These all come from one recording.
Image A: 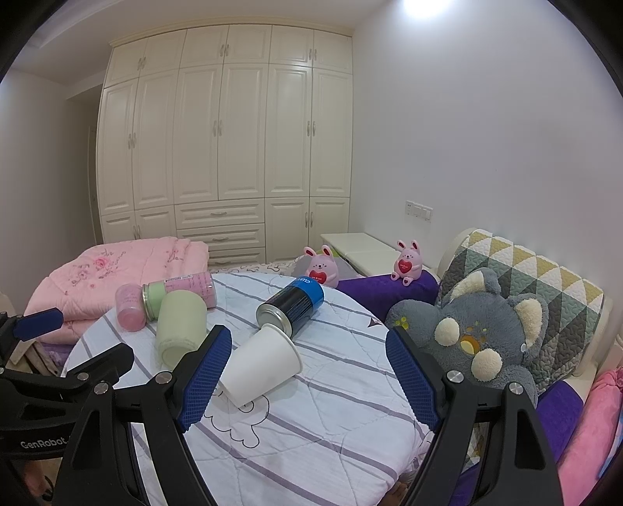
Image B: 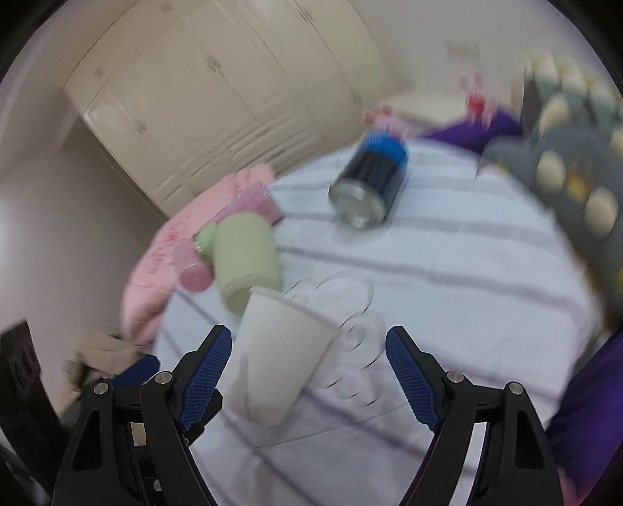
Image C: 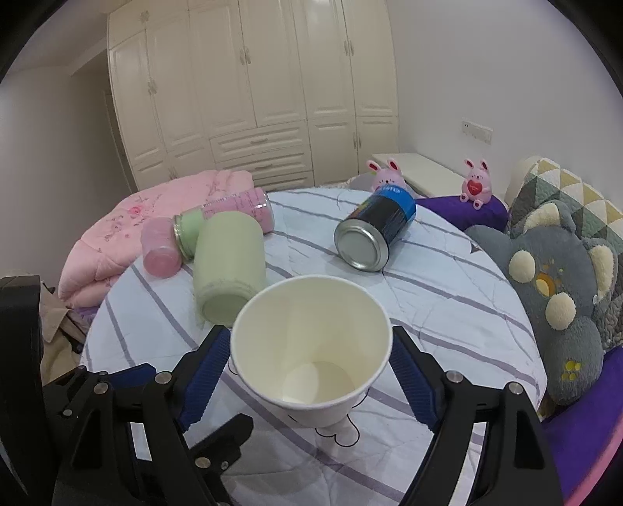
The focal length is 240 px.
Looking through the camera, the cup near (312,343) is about 0.15 m away.
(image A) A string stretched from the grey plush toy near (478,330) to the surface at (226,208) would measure 1.90 m.
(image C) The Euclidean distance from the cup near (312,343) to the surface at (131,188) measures 3.69 m.
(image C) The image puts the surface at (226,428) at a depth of 0.10 m.
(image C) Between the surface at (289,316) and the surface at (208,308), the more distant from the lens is the surface at (208,308).
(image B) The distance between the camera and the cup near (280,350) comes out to 0.15 m.
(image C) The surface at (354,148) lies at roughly 1.81 m from the camera.
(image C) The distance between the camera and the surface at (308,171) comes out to 1.88 m.
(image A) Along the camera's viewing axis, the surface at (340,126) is 1.88 m out.
